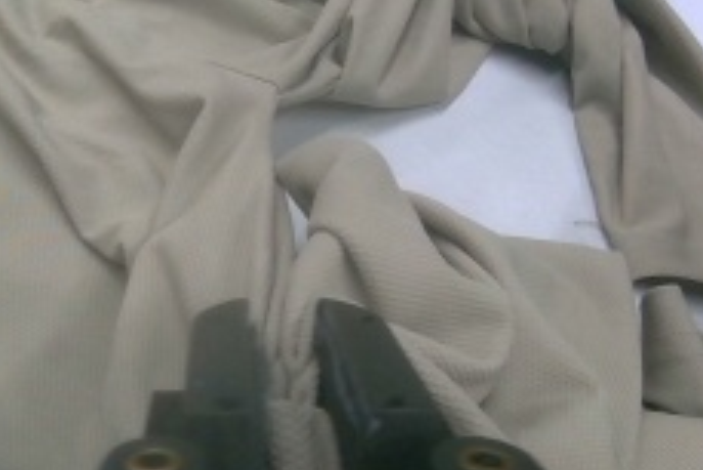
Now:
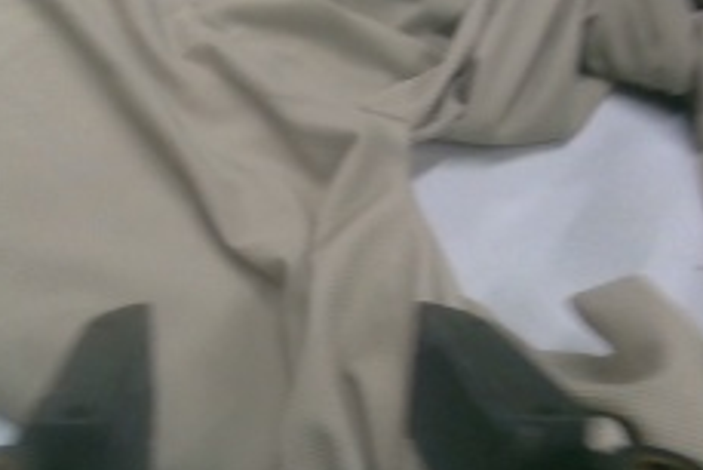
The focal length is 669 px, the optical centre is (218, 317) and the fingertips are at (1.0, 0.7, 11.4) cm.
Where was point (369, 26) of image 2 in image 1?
out of view
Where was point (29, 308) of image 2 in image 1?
out of view
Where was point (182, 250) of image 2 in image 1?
[39, 239]
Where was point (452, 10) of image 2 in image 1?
out of view
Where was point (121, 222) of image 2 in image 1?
out of view
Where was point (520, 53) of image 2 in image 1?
[394, 15]
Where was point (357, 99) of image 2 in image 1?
[227, 61]
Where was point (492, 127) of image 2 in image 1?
[372, 88]
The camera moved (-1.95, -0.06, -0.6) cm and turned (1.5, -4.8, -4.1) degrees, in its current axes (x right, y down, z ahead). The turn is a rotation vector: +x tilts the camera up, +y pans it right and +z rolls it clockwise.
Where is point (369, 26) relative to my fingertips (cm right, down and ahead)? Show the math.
In image 1: out of view, so can't triangulate
Estimated depth ~ 23.9 cm
Right of the camera = (x - centre x) * depth / focal length = (369 - 218) * 23.9 / 669 = 5.4 cm
Down from the camera = (y - centre y) * depth / focal length = (26 - 317) * 23.9 / 669 = -10.4 cm
Offset = (right, down, depth) - fingertips = (5.4, -10.4, 23.9) - (1.0, 0.7, 11.4) = (4.4, -11.1, 12.5) cm
Between the fingers? no
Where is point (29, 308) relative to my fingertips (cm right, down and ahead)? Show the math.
In image 1: out of view, so can't triangulate
Estimated depth ~ 16.2 cm
Right of the camera = (x - centre x) * depth / focal length = (29 - 218) * 16.2 / 669 = -4.6 cm
Down from the camera = (y - centre y) * depth / focal length = (308 - 317) * 16.2 / 669 = -0.2 cm
Offset = (right, down, depth) - fingertips = (-4.6, -0.2, 16.2) - (1.0, 0.7, 11.4) = (-5.6, -0.9, 4.8) cm
Between the fingers? no
